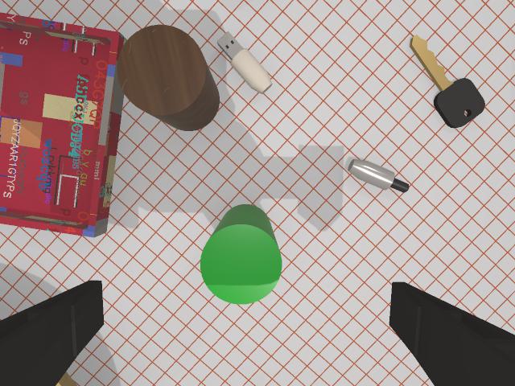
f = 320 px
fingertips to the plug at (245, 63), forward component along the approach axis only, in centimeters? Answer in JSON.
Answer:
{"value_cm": 7.2}
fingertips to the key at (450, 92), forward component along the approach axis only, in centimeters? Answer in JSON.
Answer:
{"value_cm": 7.7}
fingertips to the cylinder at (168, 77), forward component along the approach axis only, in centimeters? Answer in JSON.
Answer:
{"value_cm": 2.9}
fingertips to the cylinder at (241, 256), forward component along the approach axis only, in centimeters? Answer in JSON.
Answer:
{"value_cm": 0.9}
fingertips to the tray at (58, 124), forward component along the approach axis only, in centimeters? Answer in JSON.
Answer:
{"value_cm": 7.8}
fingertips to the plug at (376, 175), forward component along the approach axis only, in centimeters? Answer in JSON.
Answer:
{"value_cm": 6.7}
